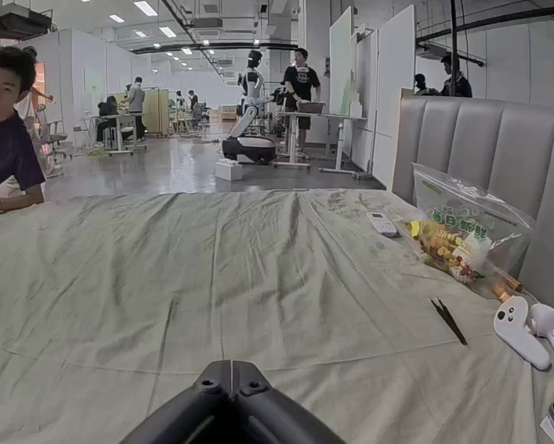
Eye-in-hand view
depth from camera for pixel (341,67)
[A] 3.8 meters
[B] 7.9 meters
[A]
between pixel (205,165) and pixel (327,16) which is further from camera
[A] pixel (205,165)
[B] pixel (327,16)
[B]
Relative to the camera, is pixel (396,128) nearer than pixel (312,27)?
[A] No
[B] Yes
[B]
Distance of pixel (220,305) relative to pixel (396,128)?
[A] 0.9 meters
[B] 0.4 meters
[A]
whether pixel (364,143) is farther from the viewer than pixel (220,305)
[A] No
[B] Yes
[B]
